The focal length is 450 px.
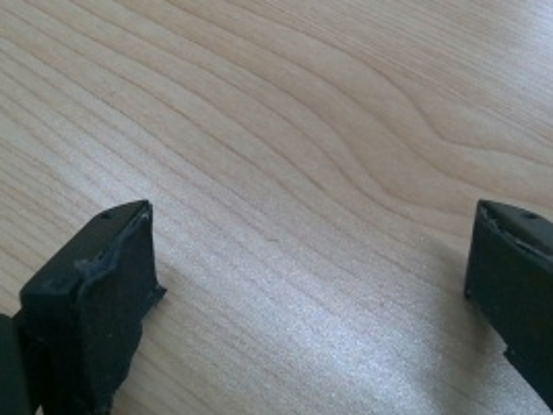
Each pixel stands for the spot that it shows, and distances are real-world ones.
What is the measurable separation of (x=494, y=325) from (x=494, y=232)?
0.020m

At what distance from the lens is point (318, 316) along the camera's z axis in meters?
0.105

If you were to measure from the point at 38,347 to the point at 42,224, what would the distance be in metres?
0.059

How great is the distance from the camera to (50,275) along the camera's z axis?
0.211 feet

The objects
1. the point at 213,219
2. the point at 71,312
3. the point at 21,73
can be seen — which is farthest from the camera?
the point at 21,73

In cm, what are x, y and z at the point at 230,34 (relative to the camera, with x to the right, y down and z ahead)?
(-1.5, -5.7, 14.7)

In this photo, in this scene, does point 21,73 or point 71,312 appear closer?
point 71,312

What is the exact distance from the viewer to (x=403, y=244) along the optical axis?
114mm

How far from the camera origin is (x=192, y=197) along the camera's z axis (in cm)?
11.9

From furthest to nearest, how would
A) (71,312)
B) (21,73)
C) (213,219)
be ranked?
(21,73) > (213,219) > (71,312)

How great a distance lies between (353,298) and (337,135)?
0.048 metres

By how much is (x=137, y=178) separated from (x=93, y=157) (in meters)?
0.014

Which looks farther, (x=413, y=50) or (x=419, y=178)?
(x=413, y=50)

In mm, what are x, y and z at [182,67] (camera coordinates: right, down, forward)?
(-29, -44, 140)

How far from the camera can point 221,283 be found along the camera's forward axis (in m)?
0.108

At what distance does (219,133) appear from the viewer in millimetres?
129

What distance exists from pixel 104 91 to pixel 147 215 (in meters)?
0.067

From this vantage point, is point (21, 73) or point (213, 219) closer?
point (213, 219)

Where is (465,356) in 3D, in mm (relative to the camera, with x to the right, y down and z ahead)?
(43, 34, 102)

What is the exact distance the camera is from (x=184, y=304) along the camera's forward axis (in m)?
0.106

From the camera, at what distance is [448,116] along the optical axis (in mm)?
133

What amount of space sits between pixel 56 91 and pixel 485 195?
12.8 centimetres

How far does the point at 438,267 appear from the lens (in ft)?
0.366
